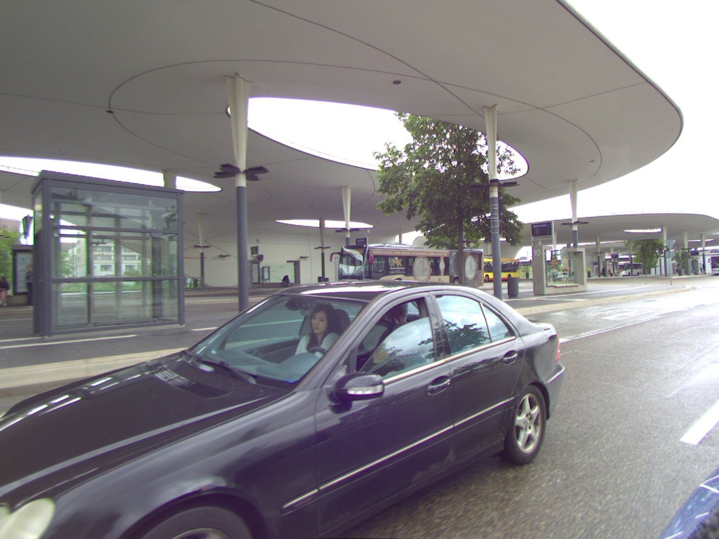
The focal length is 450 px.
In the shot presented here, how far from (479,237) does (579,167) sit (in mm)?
8574

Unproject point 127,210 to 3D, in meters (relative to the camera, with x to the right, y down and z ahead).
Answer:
(-5.21, -1.28, 9.96)

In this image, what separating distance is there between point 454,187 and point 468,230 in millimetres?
3658

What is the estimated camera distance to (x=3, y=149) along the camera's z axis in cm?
1948

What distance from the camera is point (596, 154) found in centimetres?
2391

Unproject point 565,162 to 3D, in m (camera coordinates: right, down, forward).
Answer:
(11.93, -5.99, 25.94)

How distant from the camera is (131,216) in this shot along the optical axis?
11515 millimetres

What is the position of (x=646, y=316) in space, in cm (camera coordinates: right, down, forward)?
(850, 133, 1330)

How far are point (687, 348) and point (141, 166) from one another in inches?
939

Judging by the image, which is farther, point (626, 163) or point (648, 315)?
point (626, 163)

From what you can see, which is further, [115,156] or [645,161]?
[645,161]

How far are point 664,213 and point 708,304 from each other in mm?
43337

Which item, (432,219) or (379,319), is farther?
(432,219)

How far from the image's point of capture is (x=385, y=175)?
21273 millimetres

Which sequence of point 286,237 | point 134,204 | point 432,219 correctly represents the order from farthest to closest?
point 286,237 → point 432,219 → point 134,204

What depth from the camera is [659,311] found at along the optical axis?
47.7 ft

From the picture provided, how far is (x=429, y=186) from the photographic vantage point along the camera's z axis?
779 inches

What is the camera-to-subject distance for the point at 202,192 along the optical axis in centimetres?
3225

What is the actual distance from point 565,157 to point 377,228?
3399 cm

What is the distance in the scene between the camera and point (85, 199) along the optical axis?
10.8 metres

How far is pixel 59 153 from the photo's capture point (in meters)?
20.3

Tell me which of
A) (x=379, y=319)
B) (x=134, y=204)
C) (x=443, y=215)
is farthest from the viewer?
(x=443, y=215)

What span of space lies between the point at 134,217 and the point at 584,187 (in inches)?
1369
